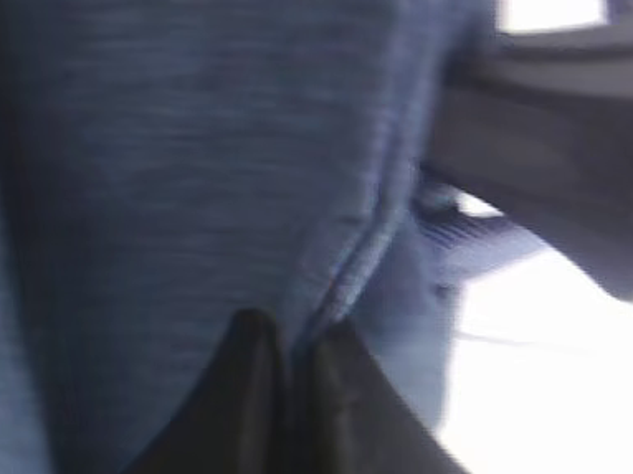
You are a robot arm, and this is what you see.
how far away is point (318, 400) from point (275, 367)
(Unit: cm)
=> Close to 0.9 centimetres.
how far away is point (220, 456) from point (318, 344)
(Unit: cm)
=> Close to 2.8 centimetres.
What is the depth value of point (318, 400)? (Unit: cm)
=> 9.6 centimetres from the camera.
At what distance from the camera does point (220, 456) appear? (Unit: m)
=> 0.082 metres or so.
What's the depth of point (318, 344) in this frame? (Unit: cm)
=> It's 10.7 centimetres away.
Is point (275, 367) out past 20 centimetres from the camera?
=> No.
